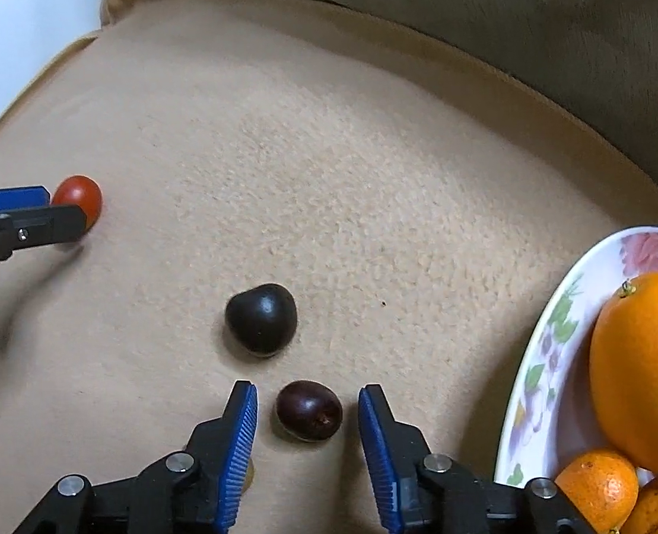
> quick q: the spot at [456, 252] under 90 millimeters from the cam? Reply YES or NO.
NO
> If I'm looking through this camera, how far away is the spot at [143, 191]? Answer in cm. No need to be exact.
17 centimeters.
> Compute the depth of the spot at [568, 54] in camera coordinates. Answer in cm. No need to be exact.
I'd say 11 centimeters.
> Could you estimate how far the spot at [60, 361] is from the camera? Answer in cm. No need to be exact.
Roughly 14 centimeters from the viewpoint.
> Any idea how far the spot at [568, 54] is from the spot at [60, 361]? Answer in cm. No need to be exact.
It's about 28 centimeters.
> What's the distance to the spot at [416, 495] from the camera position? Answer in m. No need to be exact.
Its depth is about 0.07 meters.
